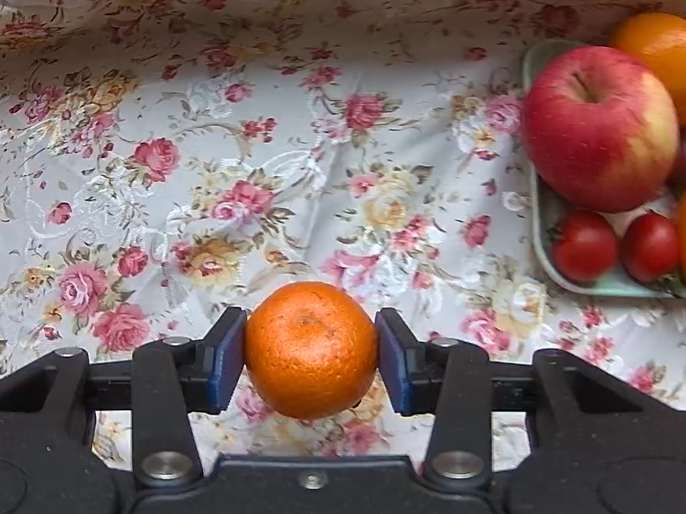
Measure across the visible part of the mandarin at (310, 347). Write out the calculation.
Physical size ≈ 3.9 cm
Edge pixels: (310, 282), (310, 419)
Apparent size = 419 - 282 = 137 px
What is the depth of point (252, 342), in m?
0.133
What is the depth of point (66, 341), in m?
0.215
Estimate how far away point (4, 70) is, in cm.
27.5
